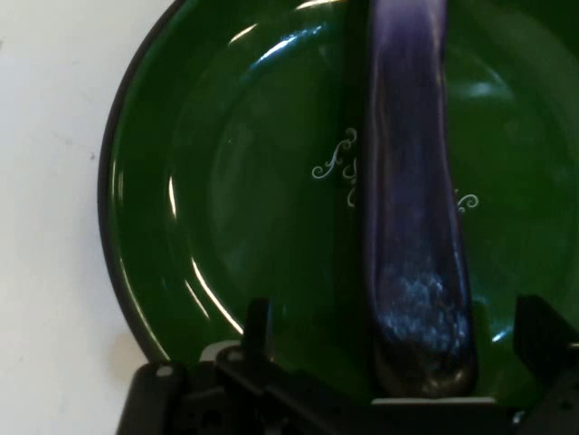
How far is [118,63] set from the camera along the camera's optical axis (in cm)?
25.6

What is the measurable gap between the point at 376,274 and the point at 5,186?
0.169m

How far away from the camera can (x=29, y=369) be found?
231mm

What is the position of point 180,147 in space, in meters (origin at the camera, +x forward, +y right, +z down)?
(0.236, -0.047, -0.030)

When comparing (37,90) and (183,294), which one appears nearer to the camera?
(183,294)

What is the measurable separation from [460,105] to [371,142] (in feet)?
0.185

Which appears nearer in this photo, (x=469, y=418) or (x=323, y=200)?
(x=469, y=418)

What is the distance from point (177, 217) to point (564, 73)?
0.175 meters

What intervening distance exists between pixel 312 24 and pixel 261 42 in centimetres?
2.4

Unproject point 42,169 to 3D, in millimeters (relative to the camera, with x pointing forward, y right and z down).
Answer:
(248, -111, -21)

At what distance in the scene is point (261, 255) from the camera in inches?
9.09

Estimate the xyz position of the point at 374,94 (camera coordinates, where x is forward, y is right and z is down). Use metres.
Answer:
(0.213, 0.033, -0.047)

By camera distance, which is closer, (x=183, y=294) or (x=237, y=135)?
(x=183, y=294)

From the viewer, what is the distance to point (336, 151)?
238 mm

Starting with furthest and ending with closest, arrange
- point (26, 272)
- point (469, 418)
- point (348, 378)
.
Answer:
point (26, 272) > point (348, 378) > point (469, 418)

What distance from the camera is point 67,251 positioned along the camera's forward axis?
240mm

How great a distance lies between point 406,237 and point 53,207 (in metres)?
0.154

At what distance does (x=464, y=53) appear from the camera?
244 millimetres

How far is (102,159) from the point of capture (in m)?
0.216

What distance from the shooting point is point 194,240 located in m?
0.231

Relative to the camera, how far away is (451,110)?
240mm

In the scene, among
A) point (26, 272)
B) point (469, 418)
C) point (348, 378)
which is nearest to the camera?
point (469, 418)

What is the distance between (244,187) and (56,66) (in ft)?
0.354
